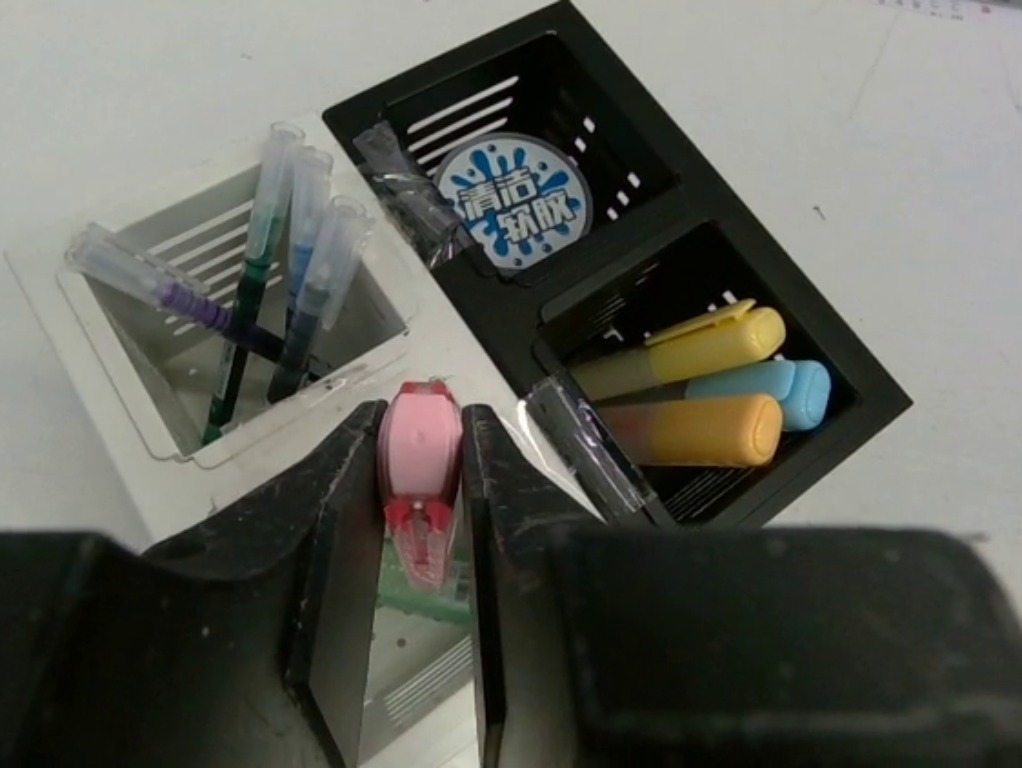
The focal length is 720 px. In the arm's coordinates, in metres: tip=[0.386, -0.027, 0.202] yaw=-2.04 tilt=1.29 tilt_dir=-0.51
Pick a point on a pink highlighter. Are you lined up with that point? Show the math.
Pink highlighter: at (420, 432)
Where the gripper would land if lowered vertically: (424, 418)
Gap right in the picture ≈ -0.002 m
Gap up in the picture ≈ -0.008 m
Picture right, in the arm's axes = (cos(yaw), sin(yaw)) = (cos(-2.04), sin(-2.04)) = (-0.452, -0.892)
Picture up, in the arm's axes = (-sin(yaw), cos(yaw)) = (0.892, -0.452)
Move = gap right · picture right + gap up · picture up = -0.002 · (-0.452, -0.892) + (-0.008) · (0.892, -0.452) = (-0.006, 0.005) m
Goal = tip + move = (0.386, -0.027) + (-0.006, 0.005) = (0.380, -0.022) m
Distance to move = √((-0.006)² + 0.005²) = 0.008 m
Lined up (within 0.02 m)? 0.008 < 0.02, so yes
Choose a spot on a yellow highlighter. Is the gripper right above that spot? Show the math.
Yellow highlighter: at (737, 335)
Where the gripper would land if lowered vertically: (424, 418)
Gap right in the picture ≈ 0.103 m
Gap up in the picture ≈ 0.047 m
Picture right, in the arm's axes = (cos(yaw), sin(yaw)) = (cos(-2.04), sin(-2.04)) = (-0.452, -0.892)
Picture up, in the arm's axes = (-sin(yaw), cos(yaw)) = (0.892, -0.452)
Move = gap right · picture right + gap up · picture up = 0.103 · (-0.452, -0.892) + 0.047 · (0.892, -0.452) = (-0.005, -0.113) m
Goal = tip + move = (0.386, -0.027) + (-0.005, -0.113) = (0.381, -0.140) m
Distance to move = √((-0.005)² + (-0.113)²) = 0.113 m
Lined up (within 0.02 m)? 0.113 ≥ 0.02, so no
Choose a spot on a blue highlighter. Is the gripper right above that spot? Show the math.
Blue highlighter: at (797, 384)
Where the gripper would land if lowered vertically: (424, 418)
Gap right in the picture ≈ 0.121 m
Gap up in the picture ≈ 0.031 m
Picture right, in the arm's axes = (cos(yaw), sin(yaw)) = (cos(-2.04), sin(-2.04)) = (-0.452, -0.892)
Picture up, in the arm's axes = (-sin(yaw), cos(yaw)) = (0.892, -0.452)
Move = gap right · picture right + gap up · picture up = 0.121 · (-0.452, -0.892) + 0.031 · (0.892, -0.452) = (-0.027, -0.122) m
Goal = tip + move = (0.386, -0.027) + (-0.027, -0.122) = (0.359, -0.149) m
Distance to move = √((-0.027)² + (-0.122)²) = 0.125 m
Lined up (within 0.02 m)? 0.125 ≥ 0.02, so no
